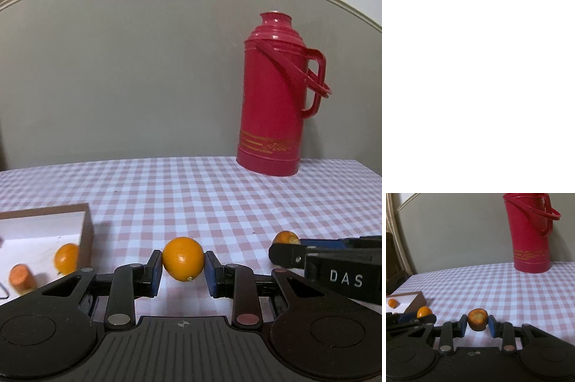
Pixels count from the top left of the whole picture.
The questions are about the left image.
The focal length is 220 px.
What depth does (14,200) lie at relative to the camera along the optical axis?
1.075ft

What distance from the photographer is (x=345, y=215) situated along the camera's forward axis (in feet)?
1.029

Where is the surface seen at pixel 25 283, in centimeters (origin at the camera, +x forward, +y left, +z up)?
(15.3, 15.9, -8.7)

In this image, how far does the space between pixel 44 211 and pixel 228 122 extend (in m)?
0.456

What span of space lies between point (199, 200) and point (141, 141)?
0.881ft

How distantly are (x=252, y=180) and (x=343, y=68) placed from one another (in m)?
0.499

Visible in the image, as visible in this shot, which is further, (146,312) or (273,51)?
(273,51)

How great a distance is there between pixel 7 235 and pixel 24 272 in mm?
115

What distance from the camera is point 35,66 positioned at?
0.400 meters

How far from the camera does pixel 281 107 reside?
1.259 ft

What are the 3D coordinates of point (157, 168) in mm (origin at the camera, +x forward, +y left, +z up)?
(463, 72, 47)

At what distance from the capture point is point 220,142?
1.820 ft

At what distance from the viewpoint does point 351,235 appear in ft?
0.870

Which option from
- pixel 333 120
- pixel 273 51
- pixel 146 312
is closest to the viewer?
pixel 146 312

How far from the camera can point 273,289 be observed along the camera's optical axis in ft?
0.284

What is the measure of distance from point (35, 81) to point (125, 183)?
40.5 cm

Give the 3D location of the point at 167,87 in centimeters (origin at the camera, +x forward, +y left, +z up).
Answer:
(48.1, 5.5, 24.7)

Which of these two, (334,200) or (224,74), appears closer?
(334,200)

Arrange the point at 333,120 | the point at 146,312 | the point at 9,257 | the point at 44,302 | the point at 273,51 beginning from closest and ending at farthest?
the point at 44,302
the point at 146,312
the point at 9,257
the point at 273,51
the point at 333,120

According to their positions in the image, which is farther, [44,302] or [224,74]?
[224,74]

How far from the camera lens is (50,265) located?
8.05 inches

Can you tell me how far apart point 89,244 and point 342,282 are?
0.779 ft

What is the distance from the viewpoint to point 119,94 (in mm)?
476
